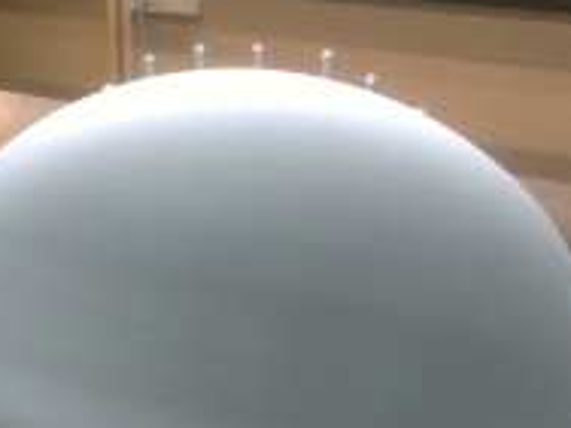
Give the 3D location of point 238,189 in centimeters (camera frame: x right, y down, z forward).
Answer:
(-0.5, -0.2, 6.4)

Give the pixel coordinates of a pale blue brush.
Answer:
(256, 329)

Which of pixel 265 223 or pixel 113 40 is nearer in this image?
pixel 265 223

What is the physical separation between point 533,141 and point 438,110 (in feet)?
0.620

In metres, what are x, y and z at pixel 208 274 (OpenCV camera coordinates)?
(-0.008, 0.006, 0.064)

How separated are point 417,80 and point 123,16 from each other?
26.57 inches

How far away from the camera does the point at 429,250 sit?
67 millimetres

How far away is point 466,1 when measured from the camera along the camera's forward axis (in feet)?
2.927

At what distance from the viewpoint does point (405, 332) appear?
67 millimetres

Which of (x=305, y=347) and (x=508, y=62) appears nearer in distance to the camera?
(x=305, y=347)

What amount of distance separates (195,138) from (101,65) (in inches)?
64.38

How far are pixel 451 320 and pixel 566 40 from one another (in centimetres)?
141.9

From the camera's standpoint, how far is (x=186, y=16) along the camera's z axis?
1.497 metres

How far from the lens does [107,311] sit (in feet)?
0.209

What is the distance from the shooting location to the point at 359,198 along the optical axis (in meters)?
0.066

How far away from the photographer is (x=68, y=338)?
6.4 centimetres

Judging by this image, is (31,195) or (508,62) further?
(508,62)

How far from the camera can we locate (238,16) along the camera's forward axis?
4.825 feet
